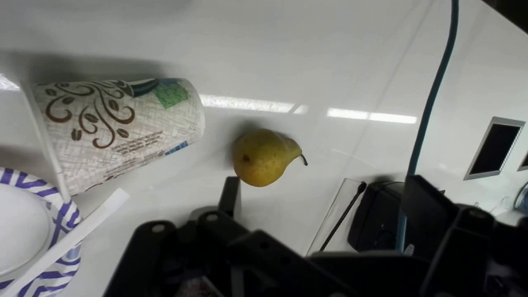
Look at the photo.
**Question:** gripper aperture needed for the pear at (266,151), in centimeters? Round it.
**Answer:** 6 centimeters.

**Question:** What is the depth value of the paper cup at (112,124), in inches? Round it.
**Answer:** 8 inches.

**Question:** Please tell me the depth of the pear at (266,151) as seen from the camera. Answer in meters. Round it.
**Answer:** 0.33 meters.

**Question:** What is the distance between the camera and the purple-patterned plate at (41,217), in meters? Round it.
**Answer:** 0.27 meters.

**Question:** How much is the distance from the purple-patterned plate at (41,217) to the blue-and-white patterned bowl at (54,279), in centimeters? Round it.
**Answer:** 6 centimeters.

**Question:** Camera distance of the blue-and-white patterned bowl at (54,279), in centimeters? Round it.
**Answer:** 27 centimeters.

